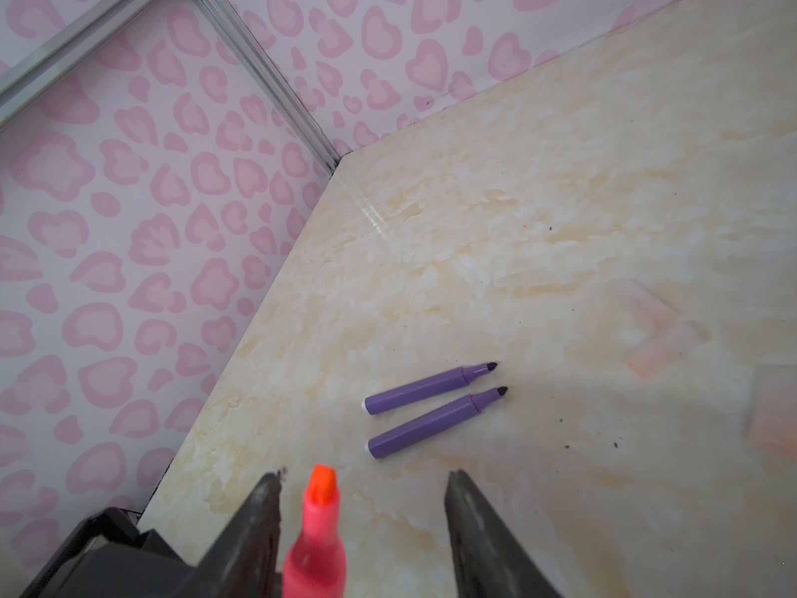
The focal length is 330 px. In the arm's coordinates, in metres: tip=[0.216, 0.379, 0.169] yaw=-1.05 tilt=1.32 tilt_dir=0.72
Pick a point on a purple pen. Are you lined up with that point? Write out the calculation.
Purple pen: pixel (468, 405)
Spot straight below the gripper: (534, 571)
Error right in the image: about -0.010 m
Error up in the image: about 0.091 m
Image right, in the arm's axes = (cos(yaw), sin(yaw)) = (cos(-1.05), sin(-1.05)) = (0.498, -0.867)
Image up, in the arm's axes = (-sin(yaw), cos(yaw)) = (0.867, 0.498)
Move = error right * image right + error up * image up = -0.010 * (0.498, -0.867) + 0.091 * (0.867, 0.498) = (0.074, 0.054) m
Goal = tip + move = (0.216, 0.379) + (0.074, 0.054) = (0.290, 0.433) m
Distance to move = sqrt(0.074^2 + 0.054^2) = 0.092 m
Lined up (within 0.02 m)? 0.092 >= 0.02, so no
